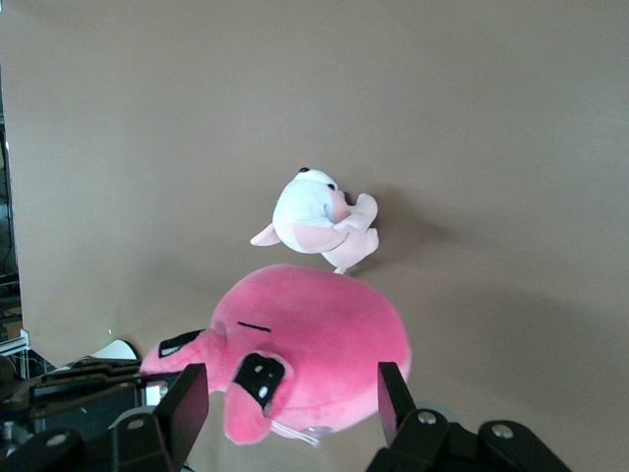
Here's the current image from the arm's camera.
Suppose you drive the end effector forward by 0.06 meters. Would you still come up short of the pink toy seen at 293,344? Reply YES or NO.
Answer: YES.
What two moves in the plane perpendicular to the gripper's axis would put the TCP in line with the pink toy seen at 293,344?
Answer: 0.006 meters left; 0.035 meters down.
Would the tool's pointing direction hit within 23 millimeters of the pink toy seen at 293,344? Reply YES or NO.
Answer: NO.
